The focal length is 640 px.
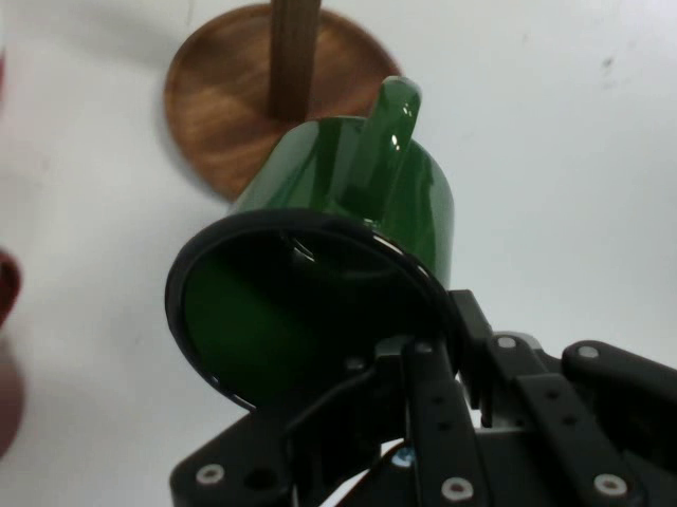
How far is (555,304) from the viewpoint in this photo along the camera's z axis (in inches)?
14.89

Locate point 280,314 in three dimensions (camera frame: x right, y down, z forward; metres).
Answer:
(-0.021, 0.023, 0.234)

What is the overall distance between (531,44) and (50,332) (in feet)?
1.162

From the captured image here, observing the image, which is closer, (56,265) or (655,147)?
(56,265)

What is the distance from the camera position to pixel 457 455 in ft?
0.331

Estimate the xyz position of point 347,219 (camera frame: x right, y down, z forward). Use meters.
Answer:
(0.002, -0.009, 0.162)

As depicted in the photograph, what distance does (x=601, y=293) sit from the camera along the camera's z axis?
15.19 inches

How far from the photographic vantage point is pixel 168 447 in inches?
12.46

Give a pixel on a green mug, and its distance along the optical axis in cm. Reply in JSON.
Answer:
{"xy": [339, 254], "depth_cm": 24.1}

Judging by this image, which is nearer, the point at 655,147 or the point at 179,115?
the point at 179,115

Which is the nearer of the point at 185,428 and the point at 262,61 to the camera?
the point at 185,428

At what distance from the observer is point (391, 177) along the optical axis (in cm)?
17.8

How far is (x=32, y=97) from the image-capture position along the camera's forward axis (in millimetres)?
369

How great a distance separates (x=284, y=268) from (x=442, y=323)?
84mm

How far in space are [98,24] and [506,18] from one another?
27.0cm

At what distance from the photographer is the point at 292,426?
123 millimetres

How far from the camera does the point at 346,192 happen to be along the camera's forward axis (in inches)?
6.79

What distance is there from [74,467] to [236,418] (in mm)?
78
